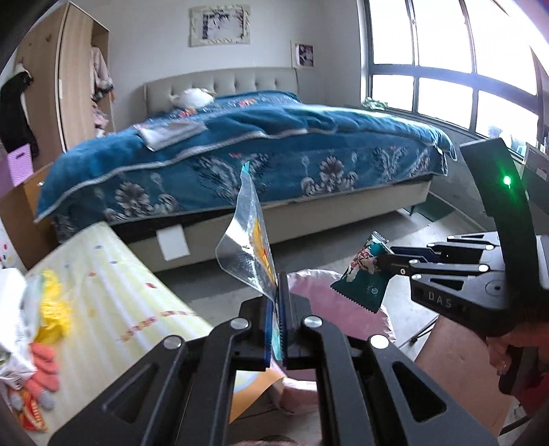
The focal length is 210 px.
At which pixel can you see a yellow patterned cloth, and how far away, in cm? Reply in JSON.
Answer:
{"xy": [117, 288], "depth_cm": 21.9}

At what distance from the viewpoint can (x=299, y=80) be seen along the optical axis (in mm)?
2117

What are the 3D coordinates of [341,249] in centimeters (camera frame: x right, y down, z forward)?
(30.2, 8.1, 91.6)

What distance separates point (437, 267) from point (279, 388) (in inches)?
10.04

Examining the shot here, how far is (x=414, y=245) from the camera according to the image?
35.97 inches

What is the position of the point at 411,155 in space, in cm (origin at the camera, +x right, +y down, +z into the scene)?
(58.9, -32.8, 72.5)

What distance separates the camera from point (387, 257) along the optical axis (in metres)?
0.164

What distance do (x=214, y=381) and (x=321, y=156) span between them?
2.056 ft

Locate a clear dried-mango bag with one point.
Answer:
(249, 237)

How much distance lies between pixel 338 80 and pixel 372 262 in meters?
2.705

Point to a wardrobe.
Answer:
[76,75]

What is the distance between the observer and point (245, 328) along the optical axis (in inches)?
2.92

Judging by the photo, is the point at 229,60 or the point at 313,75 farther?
the point at 313,75

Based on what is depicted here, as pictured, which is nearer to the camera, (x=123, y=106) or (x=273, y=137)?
(x=273, y=137)

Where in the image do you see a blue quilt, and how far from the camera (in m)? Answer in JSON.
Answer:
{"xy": [275, 148], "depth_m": 0.531}

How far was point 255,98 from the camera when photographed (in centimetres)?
182.3

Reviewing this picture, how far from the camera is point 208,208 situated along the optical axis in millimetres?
559

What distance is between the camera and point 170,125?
0.545 metres

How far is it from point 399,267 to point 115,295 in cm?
31.7

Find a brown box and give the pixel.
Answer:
(456, 364)

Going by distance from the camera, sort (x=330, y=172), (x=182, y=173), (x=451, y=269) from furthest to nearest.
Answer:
1. (x=330, y=172)
2. (x=182, y=173)
3. (x=451, y=269)

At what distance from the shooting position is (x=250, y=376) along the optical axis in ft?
0.513
